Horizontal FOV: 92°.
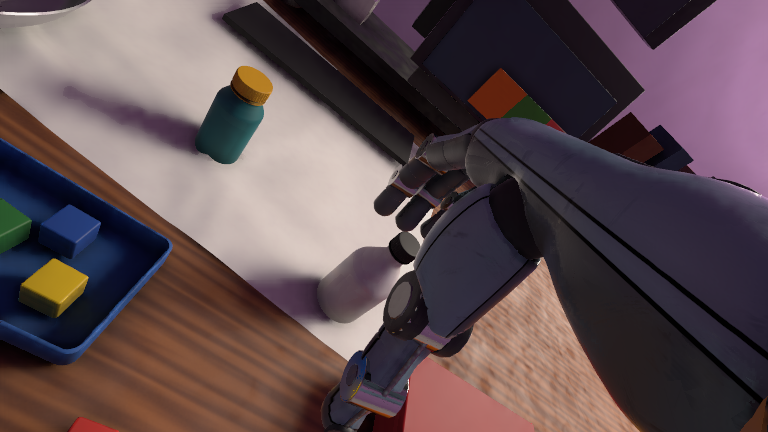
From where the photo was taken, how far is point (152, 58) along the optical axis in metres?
0.501

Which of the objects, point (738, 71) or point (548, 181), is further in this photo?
point (738, 71)

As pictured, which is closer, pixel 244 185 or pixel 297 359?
pixel 297 359

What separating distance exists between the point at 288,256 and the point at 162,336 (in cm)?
16.3

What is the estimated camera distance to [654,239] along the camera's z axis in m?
0.060

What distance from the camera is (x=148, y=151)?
421mm

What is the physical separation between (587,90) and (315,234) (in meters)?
0.652

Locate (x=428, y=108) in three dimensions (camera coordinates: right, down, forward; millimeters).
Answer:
(107, -259, 899)

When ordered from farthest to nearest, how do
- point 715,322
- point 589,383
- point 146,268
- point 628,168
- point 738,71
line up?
1. point 738,71
2. point 589,383
3. point 146,268
4. point 628,168
5. point 715,322

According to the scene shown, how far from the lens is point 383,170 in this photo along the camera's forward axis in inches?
28.62

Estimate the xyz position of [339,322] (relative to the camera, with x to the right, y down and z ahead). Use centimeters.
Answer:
(-5.3, 12.8, 44.9)

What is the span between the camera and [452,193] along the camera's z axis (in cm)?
24.7

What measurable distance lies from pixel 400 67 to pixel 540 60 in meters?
0.312

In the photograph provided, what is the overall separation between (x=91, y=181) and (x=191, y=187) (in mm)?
91

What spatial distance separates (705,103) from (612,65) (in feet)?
3.406

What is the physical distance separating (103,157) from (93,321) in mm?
177

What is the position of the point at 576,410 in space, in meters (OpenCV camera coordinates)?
(0.350, 0.354, 0.680)

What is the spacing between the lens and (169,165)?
0.428 meters

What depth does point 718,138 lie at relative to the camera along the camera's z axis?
151.0 centimetres

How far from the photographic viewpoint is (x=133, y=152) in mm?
409

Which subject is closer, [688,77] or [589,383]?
[589,383]

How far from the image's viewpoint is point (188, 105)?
489mm

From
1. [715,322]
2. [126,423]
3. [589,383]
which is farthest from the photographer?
[589,383]
